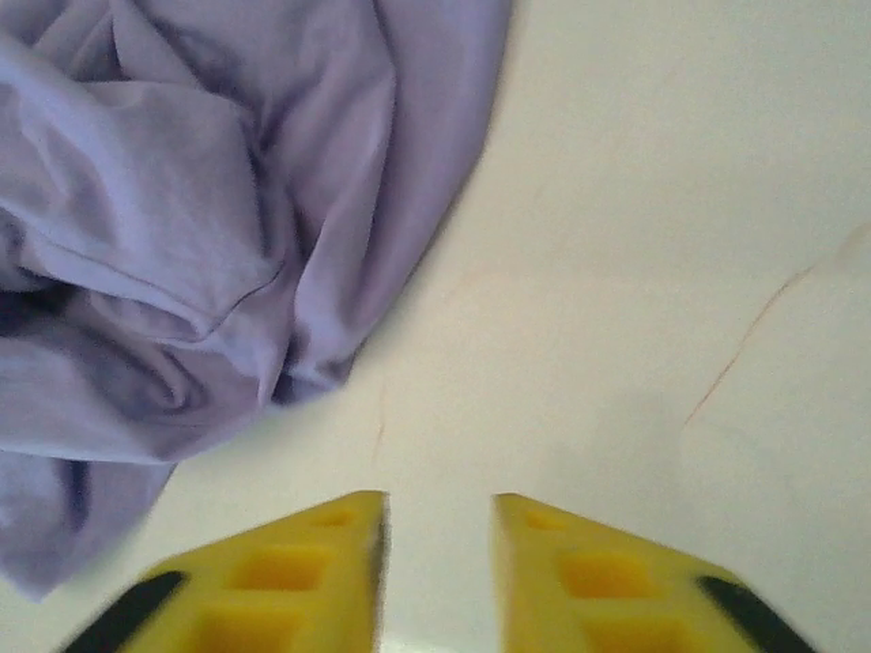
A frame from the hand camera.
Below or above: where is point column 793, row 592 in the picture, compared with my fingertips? Point column 793, row 592 appears below the fingertips in the picture.
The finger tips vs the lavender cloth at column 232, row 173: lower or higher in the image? The finger tips are lower in the image.
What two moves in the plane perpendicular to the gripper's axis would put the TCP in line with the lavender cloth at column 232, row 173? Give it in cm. It's 8.2 cm to the left and 3.2 cm up.
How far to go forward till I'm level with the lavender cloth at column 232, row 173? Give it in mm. 146 mm or so.
